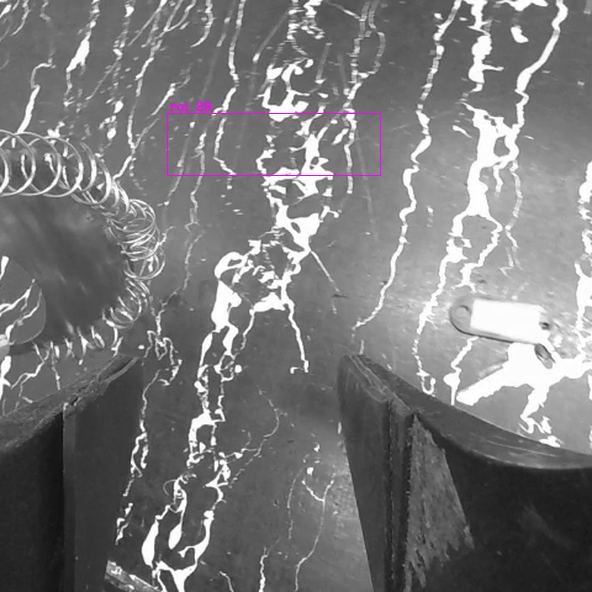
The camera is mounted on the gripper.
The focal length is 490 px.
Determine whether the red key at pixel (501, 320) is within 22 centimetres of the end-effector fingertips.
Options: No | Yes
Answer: Yes
